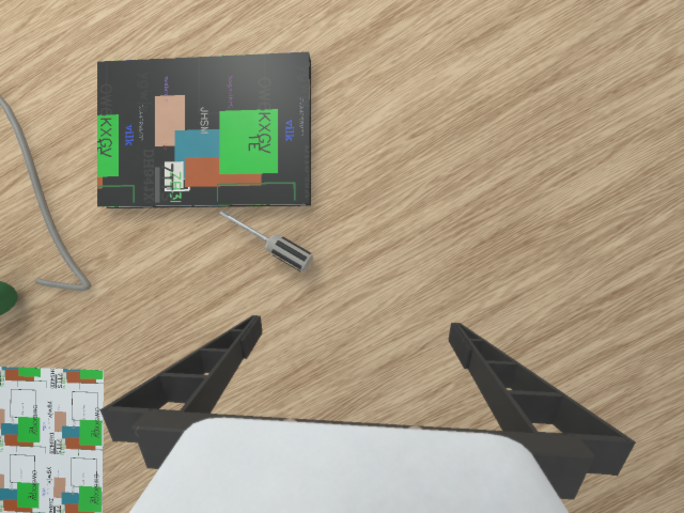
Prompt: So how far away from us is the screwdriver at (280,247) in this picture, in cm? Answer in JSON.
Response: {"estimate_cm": 24.9}

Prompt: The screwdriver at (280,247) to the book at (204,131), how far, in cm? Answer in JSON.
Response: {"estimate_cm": 15.6}

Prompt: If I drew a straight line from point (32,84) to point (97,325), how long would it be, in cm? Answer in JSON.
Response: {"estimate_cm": 29.9}

